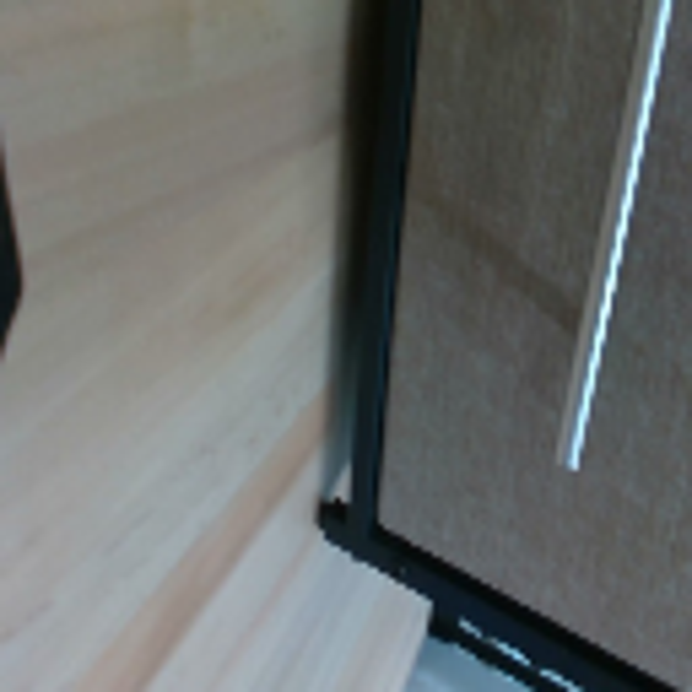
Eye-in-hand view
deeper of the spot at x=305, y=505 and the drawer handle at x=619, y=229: the spot at x=305, y=505
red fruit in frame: no
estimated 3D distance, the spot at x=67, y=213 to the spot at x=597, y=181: 0.215 m
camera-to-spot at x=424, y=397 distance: 0.352 m
